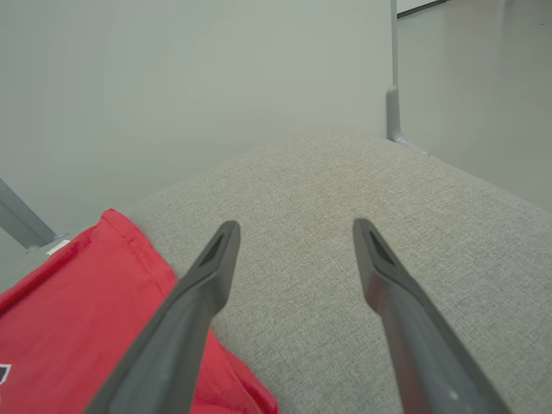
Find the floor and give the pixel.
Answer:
[522,85]

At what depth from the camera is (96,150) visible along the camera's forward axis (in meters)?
0.61

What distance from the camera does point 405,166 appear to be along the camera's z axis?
0.32m

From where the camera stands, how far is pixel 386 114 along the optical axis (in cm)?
86.3

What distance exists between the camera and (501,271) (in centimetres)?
19.0

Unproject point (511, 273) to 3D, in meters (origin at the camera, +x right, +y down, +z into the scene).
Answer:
(0.162, 0.046, 0.187)

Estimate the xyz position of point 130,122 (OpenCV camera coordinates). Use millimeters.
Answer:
(-308, -179, 612)

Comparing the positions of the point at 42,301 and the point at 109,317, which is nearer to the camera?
the point at 109,317

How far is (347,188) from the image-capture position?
302 millimetres

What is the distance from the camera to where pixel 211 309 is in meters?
0.08

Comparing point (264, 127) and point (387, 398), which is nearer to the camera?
point (387, 398)

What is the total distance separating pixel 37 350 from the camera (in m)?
0.23

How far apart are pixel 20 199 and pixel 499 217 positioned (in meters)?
0.82

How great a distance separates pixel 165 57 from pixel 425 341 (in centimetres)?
66.5

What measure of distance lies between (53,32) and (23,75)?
0.315 feet

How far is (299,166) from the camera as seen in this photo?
36.3cm

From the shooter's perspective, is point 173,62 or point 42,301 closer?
point 42,301

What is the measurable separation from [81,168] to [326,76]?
61.7cm
